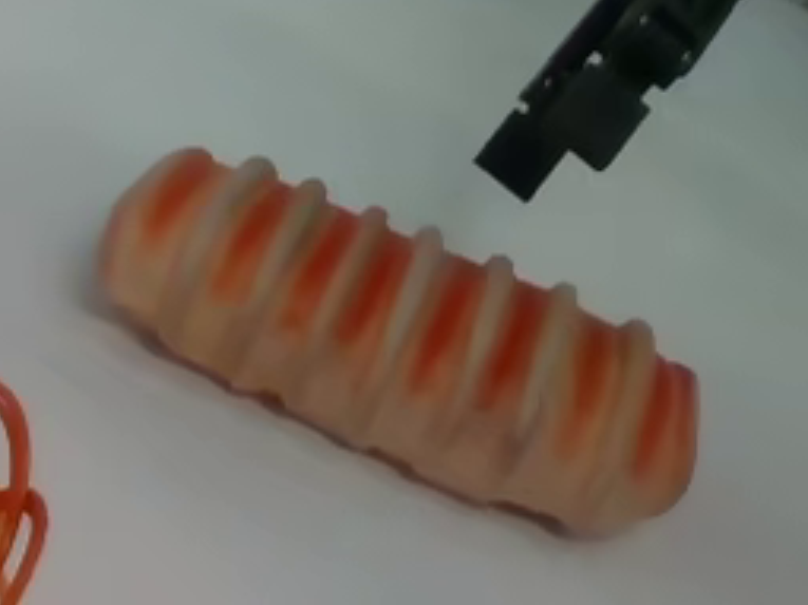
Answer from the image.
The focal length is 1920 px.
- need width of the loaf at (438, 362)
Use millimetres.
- 48 mm.
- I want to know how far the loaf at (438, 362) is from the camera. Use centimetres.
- 40.7 cm.
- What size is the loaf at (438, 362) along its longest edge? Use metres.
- 0.137 m.
